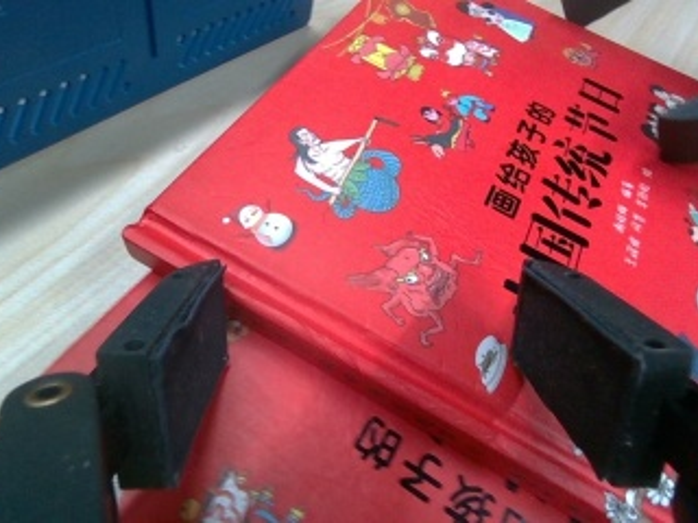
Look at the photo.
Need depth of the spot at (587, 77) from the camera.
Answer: 6.8 in
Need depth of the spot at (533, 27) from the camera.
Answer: 7.2 in
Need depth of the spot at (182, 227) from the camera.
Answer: 3.7 in
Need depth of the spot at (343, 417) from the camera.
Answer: 3.5 in
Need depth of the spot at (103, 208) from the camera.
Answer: 5.6 in
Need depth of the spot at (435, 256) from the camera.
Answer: 4.1 in
